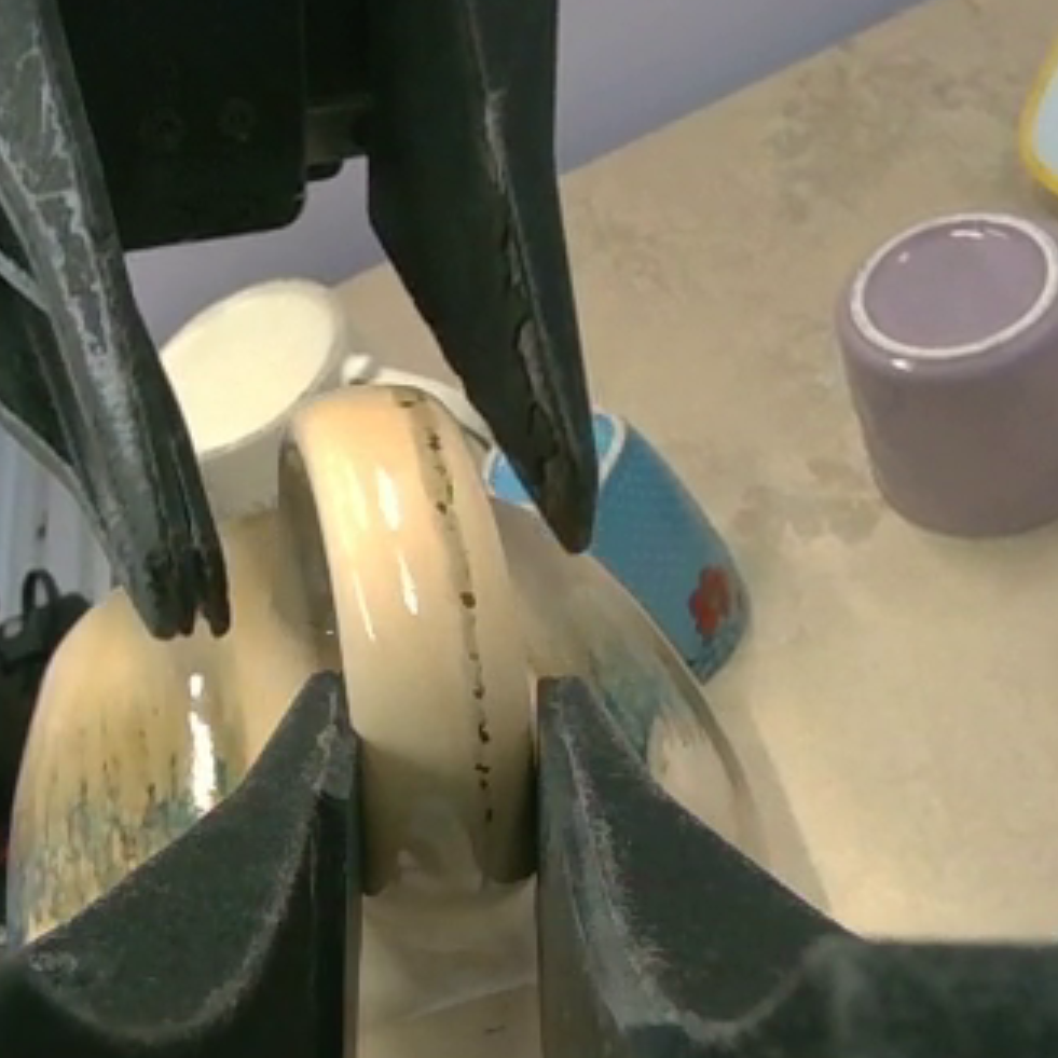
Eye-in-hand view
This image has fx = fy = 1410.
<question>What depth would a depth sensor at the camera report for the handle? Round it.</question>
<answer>It's 13 centimeters away.</answer>
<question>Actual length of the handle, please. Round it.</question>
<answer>Estimated 5 centimeters.</answer>
